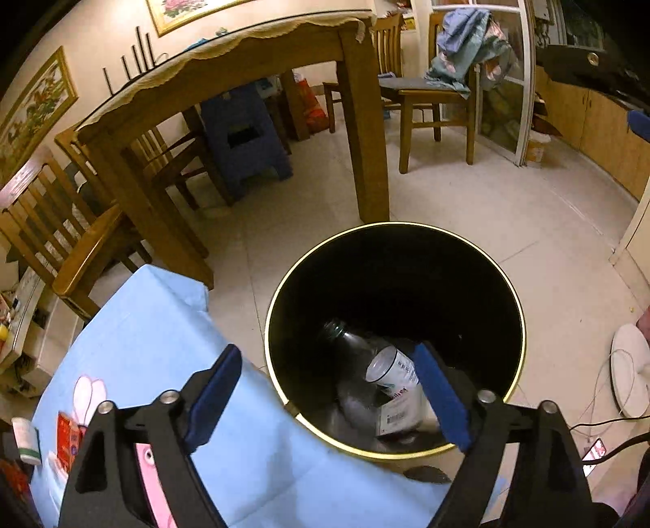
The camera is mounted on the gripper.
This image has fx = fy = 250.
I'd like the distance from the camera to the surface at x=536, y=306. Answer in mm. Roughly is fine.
603
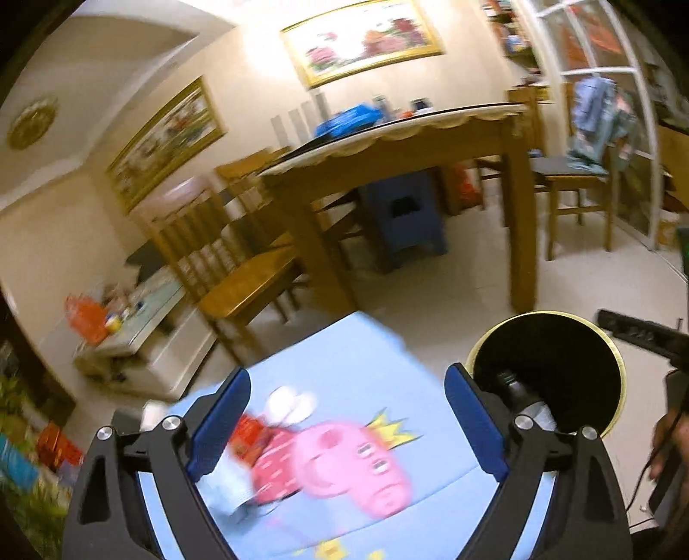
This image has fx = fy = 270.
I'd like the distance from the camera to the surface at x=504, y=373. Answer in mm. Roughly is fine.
399
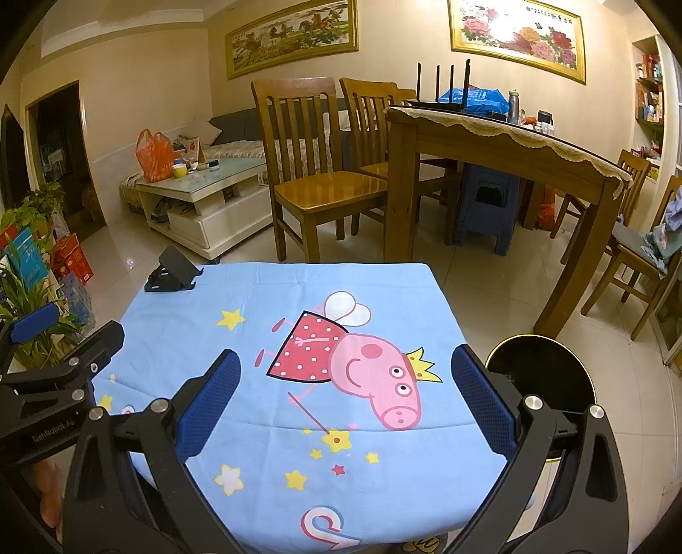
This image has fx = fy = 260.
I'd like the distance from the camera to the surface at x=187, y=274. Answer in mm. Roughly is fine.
494
